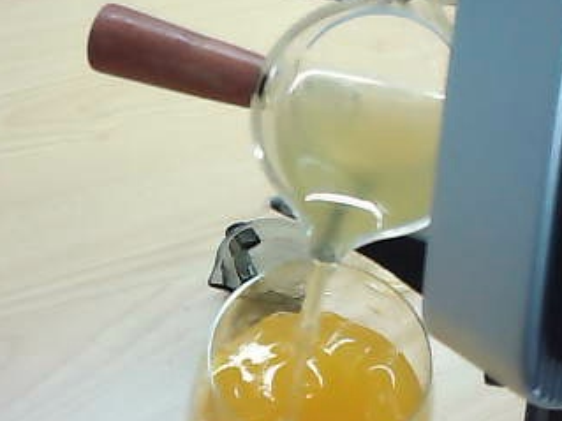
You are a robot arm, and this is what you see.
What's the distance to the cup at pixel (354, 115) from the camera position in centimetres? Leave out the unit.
19.5
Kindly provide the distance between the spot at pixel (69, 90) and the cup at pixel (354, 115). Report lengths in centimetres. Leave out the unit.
45.1
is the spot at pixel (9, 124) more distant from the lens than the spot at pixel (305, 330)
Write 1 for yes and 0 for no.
1
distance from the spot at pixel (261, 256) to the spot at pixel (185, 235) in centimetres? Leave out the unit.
8.7
